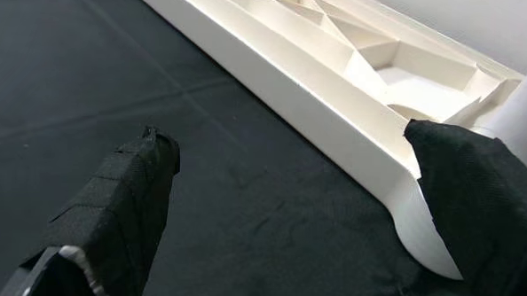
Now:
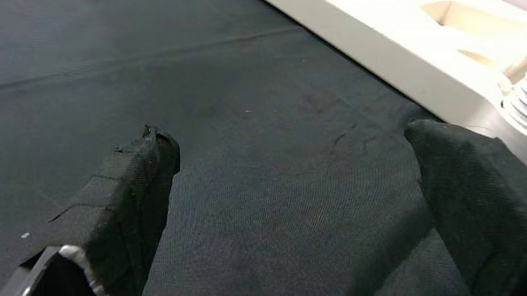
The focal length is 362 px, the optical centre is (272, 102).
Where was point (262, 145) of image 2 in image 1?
hidden
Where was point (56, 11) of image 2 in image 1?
out of view
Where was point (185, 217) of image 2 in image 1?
out of view
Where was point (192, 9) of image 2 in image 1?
[107, 55]
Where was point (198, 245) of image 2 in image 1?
out of view
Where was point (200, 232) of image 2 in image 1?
out of view
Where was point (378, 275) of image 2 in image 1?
out of view
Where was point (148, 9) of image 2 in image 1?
[50, 57]
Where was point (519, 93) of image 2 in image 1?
hidden
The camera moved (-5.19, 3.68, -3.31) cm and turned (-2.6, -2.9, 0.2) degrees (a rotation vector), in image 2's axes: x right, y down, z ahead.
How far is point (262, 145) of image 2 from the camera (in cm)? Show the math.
In image 1: hidden, so can't triangulate
Estimated depth ~ 23.0 cm
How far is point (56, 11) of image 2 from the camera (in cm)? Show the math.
In image 1: out of view, so can't triangulate
Estimated depth ~ 28.8 cm
